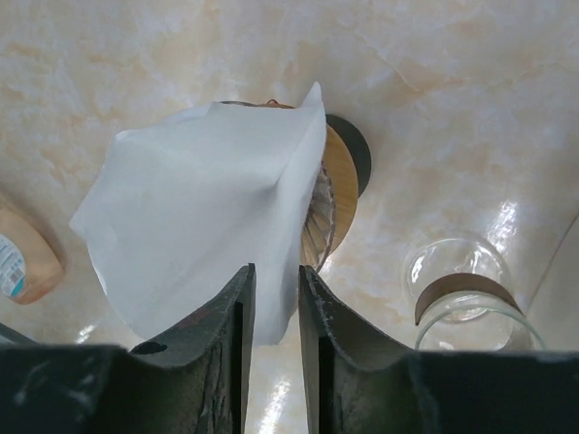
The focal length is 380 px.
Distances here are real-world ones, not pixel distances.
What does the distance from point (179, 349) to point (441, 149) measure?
0.304 metres

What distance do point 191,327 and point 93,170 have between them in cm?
40.8

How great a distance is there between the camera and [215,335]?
3.15 inches

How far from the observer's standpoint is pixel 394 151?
33.4 cm

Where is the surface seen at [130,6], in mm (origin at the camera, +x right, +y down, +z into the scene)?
(-159, -210, 377)

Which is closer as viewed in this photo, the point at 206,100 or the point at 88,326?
the point at 206,100

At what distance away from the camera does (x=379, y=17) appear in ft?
1.034

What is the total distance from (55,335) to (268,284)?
49.7 centimetres

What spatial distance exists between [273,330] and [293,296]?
0.015m

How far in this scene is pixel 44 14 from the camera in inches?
16.04

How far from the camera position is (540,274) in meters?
0.320

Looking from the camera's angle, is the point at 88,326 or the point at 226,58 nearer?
the point at 226,58

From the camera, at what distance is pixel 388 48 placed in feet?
1.043

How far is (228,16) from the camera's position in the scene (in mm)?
351

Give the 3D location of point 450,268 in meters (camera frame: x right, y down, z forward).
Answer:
(0.144, 0.046, 0.340)

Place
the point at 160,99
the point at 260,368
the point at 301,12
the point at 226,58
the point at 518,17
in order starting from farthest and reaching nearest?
the point at 260,368
the point at 160,99
the point at 226,58
the point at 301,12
the point at 518,17

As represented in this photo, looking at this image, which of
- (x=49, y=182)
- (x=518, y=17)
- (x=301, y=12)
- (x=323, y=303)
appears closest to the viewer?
(x=323, y=303)

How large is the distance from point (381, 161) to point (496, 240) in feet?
0.391

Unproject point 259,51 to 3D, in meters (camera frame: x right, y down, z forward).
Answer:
(-0.027, -0.151, 0.349)

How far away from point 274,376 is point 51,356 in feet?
1.377

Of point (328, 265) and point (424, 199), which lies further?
point (328, 265)

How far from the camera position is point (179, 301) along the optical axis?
152mm

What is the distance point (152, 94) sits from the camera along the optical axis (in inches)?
15.36
